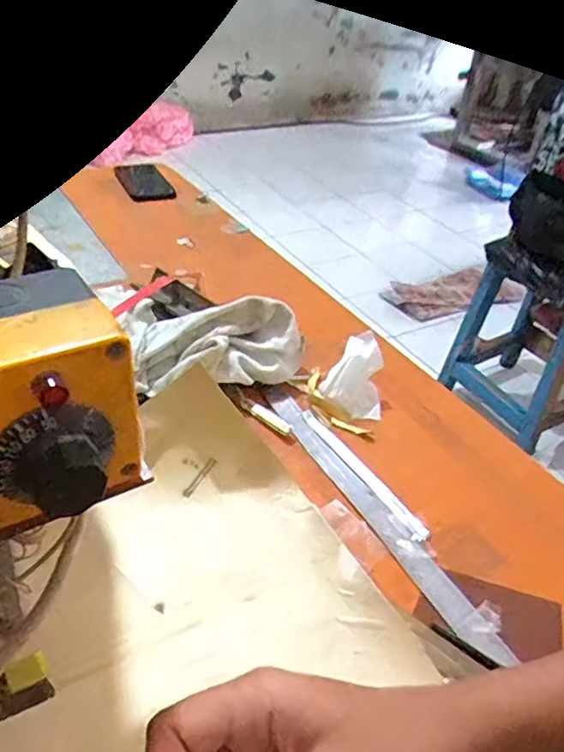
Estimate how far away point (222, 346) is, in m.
0.562
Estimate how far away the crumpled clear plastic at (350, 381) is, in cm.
60.2
